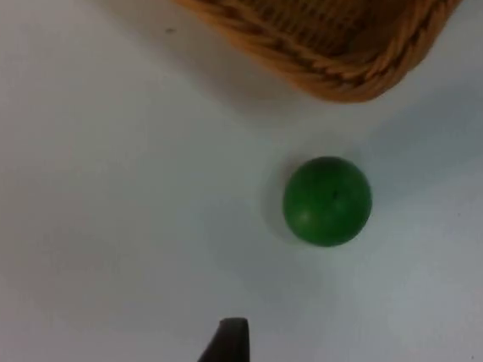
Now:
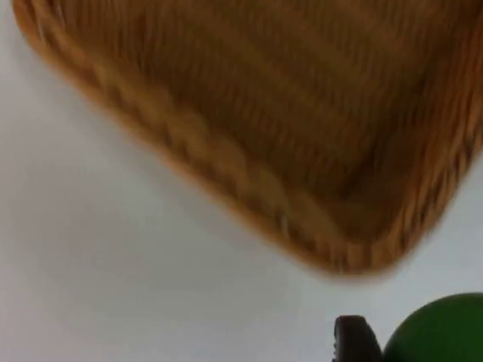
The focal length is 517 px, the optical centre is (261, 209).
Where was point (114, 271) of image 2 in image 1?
[111, 147]
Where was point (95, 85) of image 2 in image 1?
out of view
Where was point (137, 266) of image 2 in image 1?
[133, 141]
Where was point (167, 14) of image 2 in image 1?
out of view
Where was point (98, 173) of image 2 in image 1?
[88, 52]
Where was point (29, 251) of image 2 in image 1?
[25, 131]
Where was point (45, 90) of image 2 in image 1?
out of view
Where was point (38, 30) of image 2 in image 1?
out of view
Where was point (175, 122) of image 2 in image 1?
out of view
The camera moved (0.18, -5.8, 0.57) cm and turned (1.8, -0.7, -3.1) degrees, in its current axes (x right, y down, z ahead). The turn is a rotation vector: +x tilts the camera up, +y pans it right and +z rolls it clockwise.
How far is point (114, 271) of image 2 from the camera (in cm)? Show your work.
In image 1: (111, 147)
Lens distortion: small
Without the rotation = (111, 147) rotated by (-1.8, 0.7, 3.1) degrees = (121, 156)
Parallax in y = 156 - 271 = -115 px
Pixels from centre = 156 - 209 = -53 px
Depth = (focal length * move down - pixels from centre * move ahead) / parallax = (517 * (-5.8) - (-53) * 0.57) / (-115) = (-2998.6 - (-30.21)) / (-115) = -2968.39 / (-115) = 25.8 cm
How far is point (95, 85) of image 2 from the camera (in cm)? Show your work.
In image 1: out of view, so can't triangulate
Depth ≈ 20.4 cm
